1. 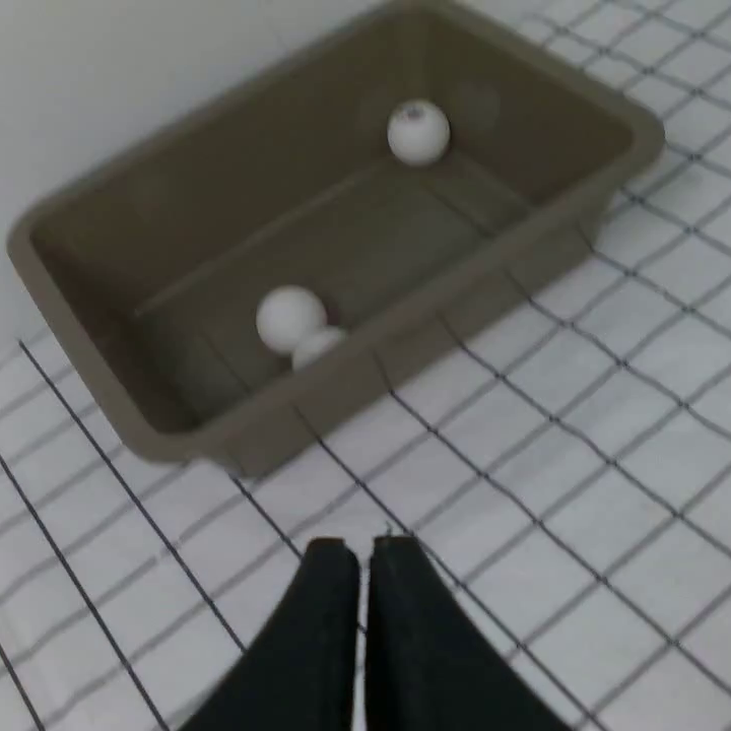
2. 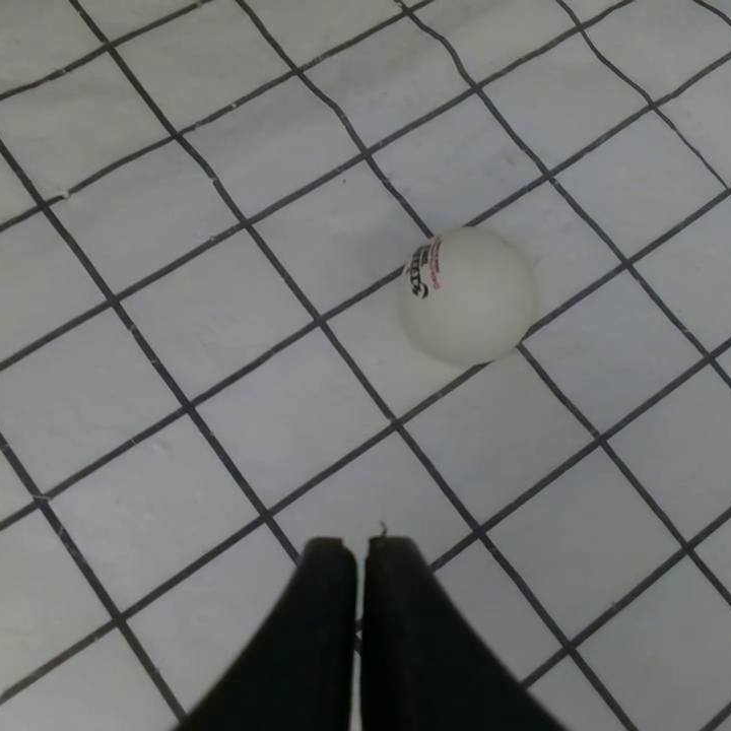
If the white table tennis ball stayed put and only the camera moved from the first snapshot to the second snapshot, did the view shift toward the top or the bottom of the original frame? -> the top
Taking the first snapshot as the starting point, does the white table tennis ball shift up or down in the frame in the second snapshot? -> down
